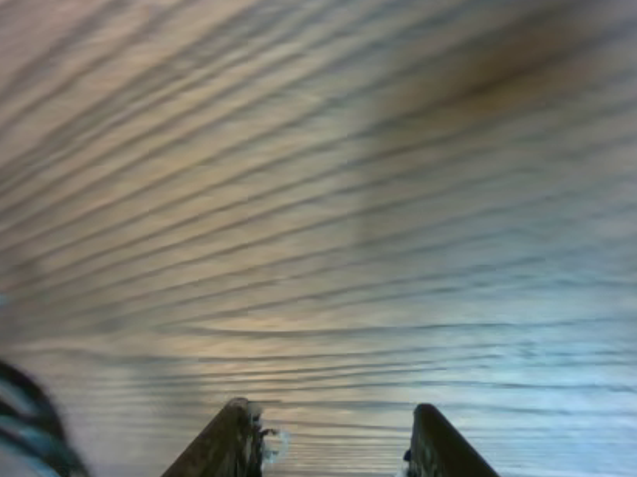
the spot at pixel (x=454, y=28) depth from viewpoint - 11.9 centimetres
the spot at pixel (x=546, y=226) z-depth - 13.0 centimetres
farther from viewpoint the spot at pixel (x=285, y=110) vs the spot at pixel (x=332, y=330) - the spot at pixel (x=332, y=330)
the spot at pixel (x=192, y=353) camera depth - 19.7 centimetres
